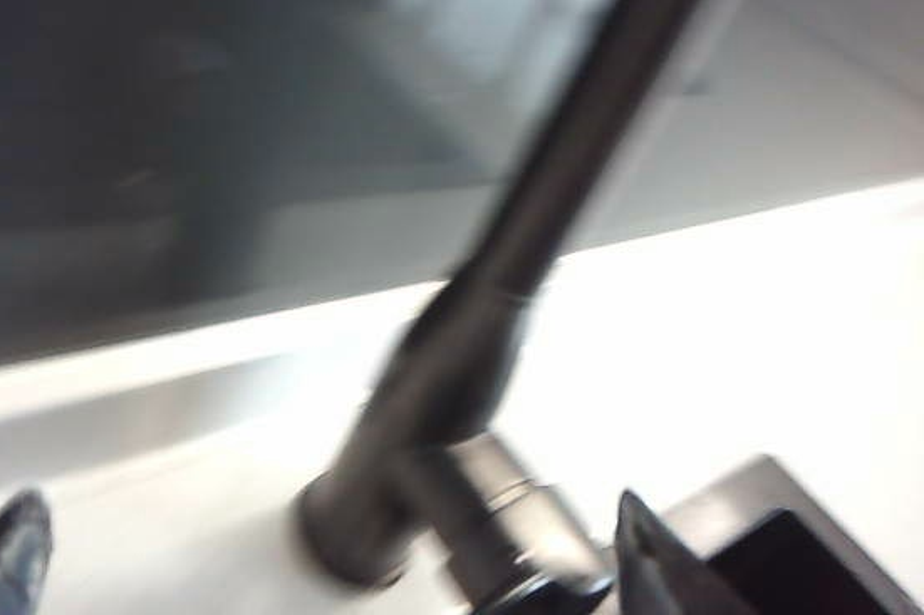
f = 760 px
Say whether I should move up or down, in my camera's view, to point at the faucet pipe located at x=589, y=128.
Answer:
up
With 20 centimetres more along my pointing direction, would I still be short of the faucet pipe located at x=589, y=128?
Answer:
No
How far should you strafe to line up with the faucet pipe located at x=589, y=128 in centimeters? Just the number. Use signs: + is right.
Answer:
5
